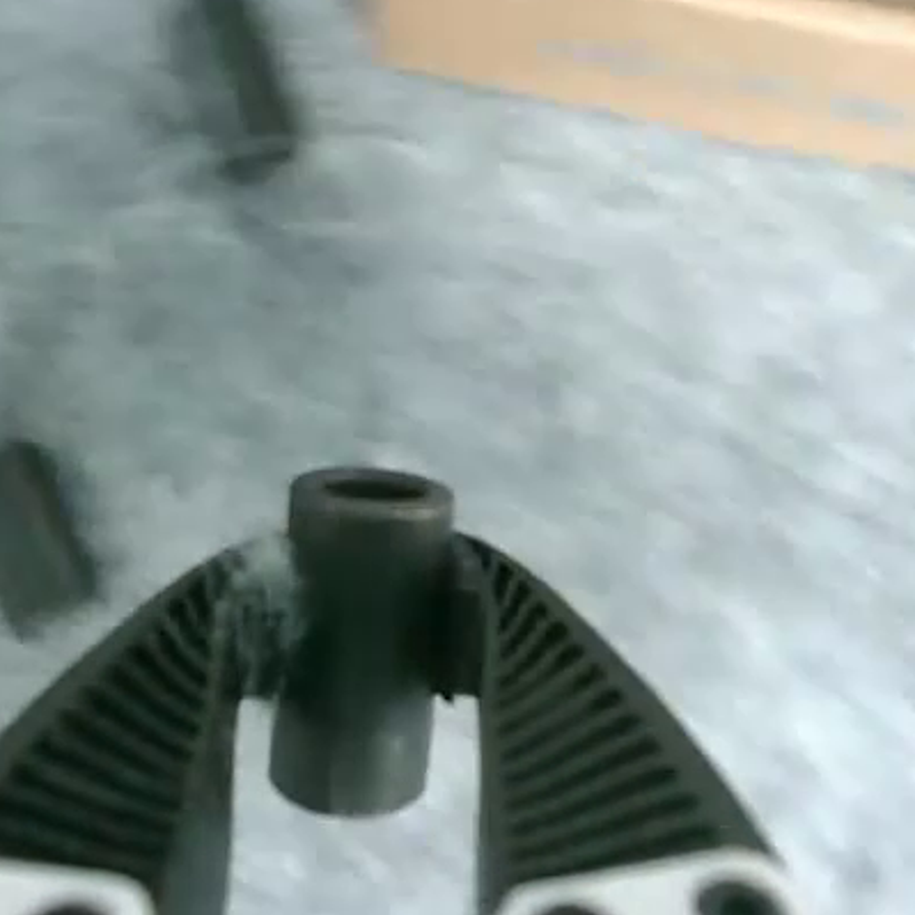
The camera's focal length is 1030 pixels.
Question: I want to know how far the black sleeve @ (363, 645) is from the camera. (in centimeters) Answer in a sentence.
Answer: The black sleeve @ (363, 645) lies at roughly 11.4 cm from the camera.

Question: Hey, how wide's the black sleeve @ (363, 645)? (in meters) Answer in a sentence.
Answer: To fit around the black sleeve @ (363, 645), the fingers should spread 0.019 m.

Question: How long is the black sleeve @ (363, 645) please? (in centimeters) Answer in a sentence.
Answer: The actual length of the black sleeve @ (363, 645) is close to 3.9 cm.

